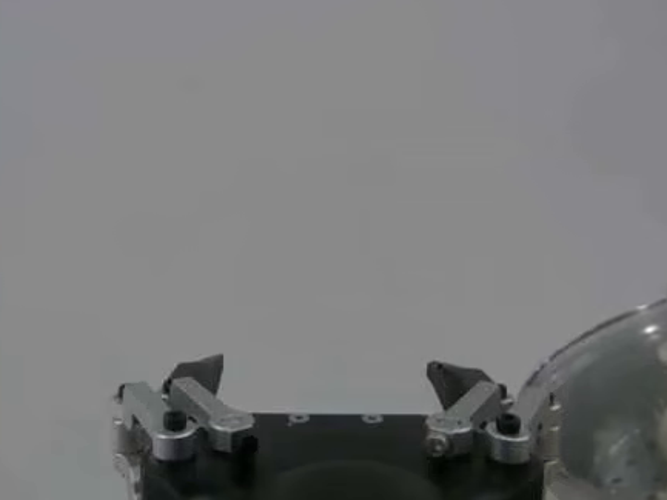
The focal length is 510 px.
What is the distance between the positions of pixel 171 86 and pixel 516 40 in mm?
419

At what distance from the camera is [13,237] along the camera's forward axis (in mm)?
543

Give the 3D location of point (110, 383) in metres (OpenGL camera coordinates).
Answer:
(-0.247, -0.148, -0.543)

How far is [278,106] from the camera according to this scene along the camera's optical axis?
1.951 feet

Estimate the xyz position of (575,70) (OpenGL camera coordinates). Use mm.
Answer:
(290, 217, -626)

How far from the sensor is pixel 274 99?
1.954 ft

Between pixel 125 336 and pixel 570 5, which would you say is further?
pixel 570 5

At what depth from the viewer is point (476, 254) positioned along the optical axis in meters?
0.602

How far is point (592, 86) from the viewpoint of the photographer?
2.056ft

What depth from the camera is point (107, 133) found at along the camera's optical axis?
56.9 centimetres

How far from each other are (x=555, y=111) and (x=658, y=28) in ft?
0.549

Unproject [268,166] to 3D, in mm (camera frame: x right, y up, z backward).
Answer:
(-76, 96, -585)

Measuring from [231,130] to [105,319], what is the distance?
0.259 m

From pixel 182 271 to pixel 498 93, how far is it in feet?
1.404

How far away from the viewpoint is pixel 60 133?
562mm

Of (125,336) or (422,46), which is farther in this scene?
(422,46)

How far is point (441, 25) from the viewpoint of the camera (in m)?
0.620

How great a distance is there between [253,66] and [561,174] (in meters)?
0.388

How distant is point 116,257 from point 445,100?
0.426 meters

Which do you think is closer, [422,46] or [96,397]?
[96,397]

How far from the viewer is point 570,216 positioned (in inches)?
24.22
